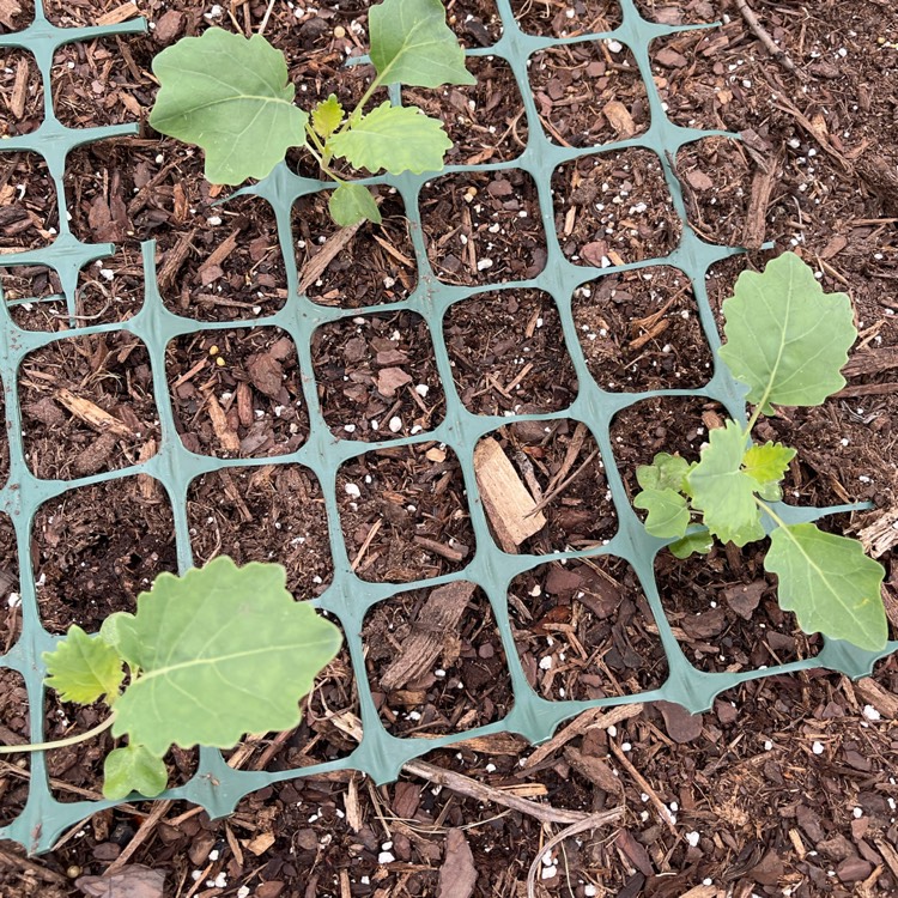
[request] How far away from the viewer does the small stick near (496, 794) sit?
[reply] 47.8 cm
[request] What does the pine bark piece near (429, 633) measure lengthwise?
[reply] 5.1 cm
[request] What is the depth value of the green leaf near (218, 657)?
[reply] 40.4 cm
[request] Please work out how wide the green leaf near (218, 657) is.
[reply] 5.7 cm
